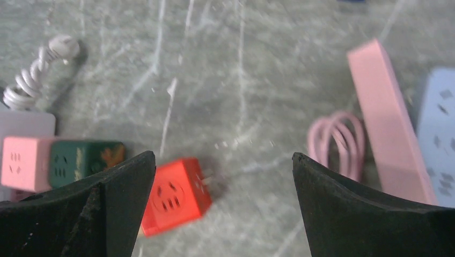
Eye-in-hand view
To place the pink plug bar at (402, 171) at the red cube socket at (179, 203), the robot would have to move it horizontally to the left in the image.
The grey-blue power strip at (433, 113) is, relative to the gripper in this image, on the right.
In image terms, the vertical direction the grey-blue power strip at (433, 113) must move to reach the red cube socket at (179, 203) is down.
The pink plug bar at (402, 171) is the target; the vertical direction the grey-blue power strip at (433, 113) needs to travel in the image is down.
